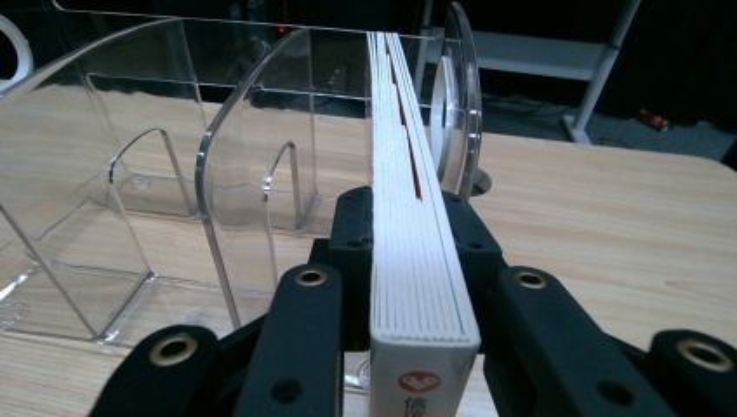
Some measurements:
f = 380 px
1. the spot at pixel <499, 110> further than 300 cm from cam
No
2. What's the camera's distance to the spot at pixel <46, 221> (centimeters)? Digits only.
15.0
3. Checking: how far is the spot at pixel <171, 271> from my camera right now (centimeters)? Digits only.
23.2
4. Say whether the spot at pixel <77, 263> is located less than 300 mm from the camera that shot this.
Yes
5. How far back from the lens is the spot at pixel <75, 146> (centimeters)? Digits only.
16.2
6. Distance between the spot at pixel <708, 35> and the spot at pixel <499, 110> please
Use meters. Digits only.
0.858
